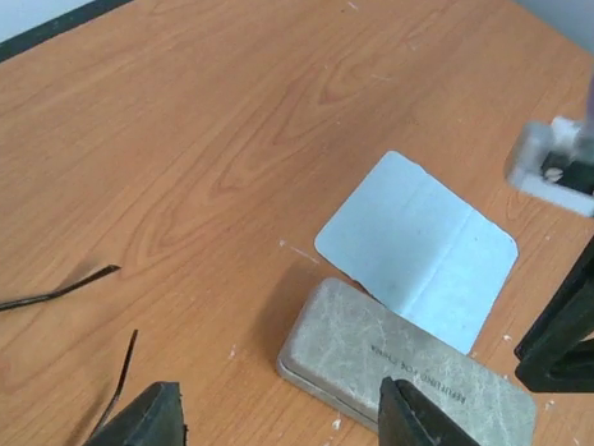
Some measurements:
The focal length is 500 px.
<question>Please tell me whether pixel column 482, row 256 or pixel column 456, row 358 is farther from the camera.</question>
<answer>That's pixel column 482, row 256.</answer>
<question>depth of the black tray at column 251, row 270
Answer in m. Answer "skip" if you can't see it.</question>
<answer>skip</answer>
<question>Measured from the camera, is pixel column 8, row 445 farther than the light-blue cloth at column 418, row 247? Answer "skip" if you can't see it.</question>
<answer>no</answer>
